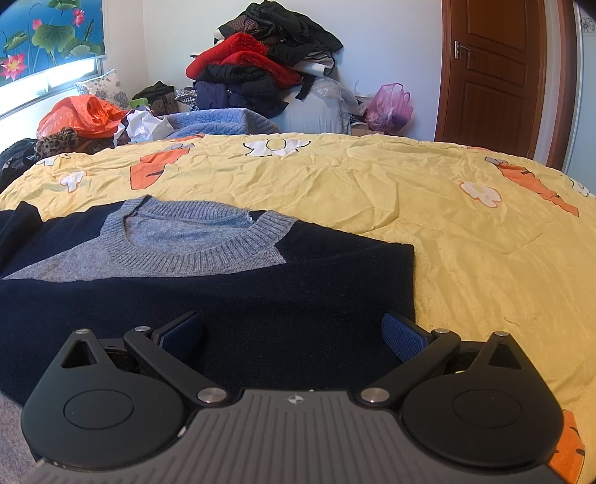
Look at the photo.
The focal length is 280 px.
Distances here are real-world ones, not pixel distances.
**Question:** What's the as-the-crow-flies distance from the spot at pixel (121,136) to the spot at pixel (358,354)?
**Answer:** 845 millimeters

**Question:** Would you say the spot at pixel (319,203) lies more than 510 millimeters from where the camera is? (yes/no)
**Answer:** no

**Question:** checking depth order, the spot at pixel (424,102) or the spot at pixel (280,293) nearer the camera?
**Answer:** the spot at pixel (280,293)

**Question:** Tell me which of the spot at pixel (121,136) and the spot at pixel (222,88) is more distant from the lens.
**Answer:** the spot at pixel (222,88)

